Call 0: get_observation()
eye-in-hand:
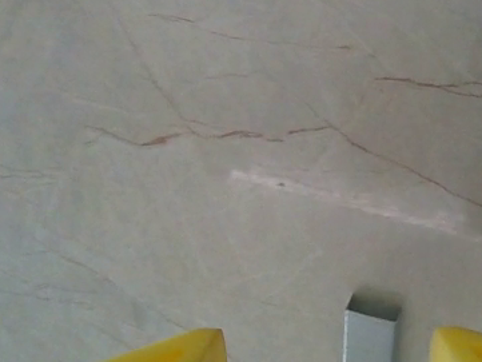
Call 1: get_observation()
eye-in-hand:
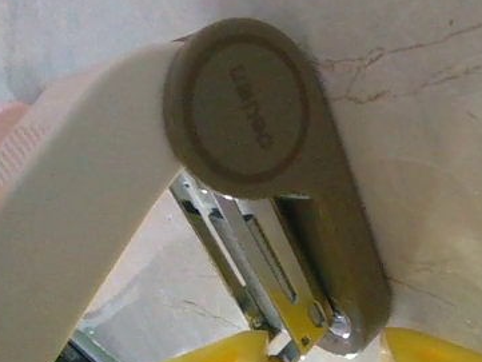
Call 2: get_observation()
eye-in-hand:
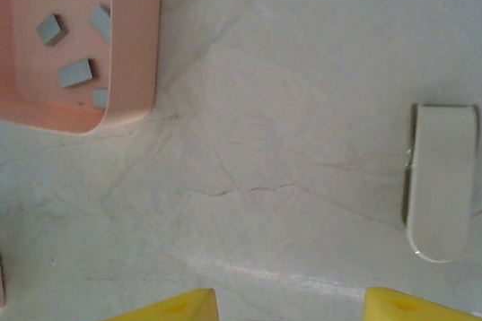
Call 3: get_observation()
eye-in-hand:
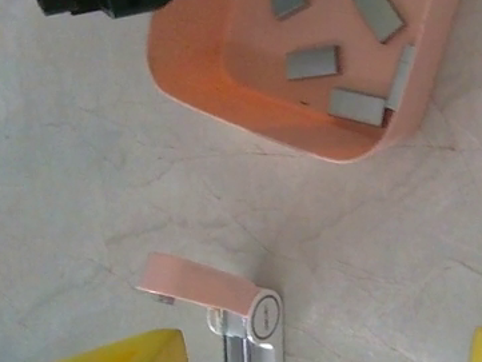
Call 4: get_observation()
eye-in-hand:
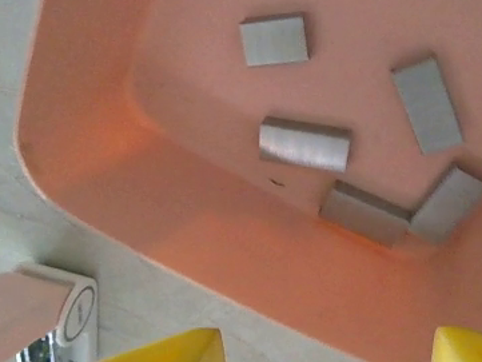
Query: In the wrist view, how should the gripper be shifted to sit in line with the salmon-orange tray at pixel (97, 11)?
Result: Needs 5.5 cm to the left and 4.8 cm up to point at the salmon-orange tray at pixel (97, 11).
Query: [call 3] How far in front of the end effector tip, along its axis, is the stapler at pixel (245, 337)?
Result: 12.1 cm in the pointing direction.
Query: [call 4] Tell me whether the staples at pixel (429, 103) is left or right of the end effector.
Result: My answer: right.
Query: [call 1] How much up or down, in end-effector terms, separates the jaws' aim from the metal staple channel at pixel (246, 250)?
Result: Go 2.0 cm up.
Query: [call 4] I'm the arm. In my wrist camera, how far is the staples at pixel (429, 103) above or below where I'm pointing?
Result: Just 2.2 cm up.
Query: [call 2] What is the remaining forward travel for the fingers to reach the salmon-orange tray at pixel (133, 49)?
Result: Close to 12.5 cm.
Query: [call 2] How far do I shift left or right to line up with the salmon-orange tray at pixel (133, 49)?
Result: 8.0 cm to the left, roughly.
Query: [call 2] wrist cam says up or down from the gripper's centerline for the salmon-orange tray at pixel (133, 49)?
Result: In the picture, up.
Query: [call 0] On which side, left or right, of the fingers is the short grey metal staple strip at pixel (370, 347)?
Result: Going by the photo, right.
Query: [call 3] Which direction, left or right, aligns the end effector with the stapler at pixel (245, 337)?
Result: Should be left.
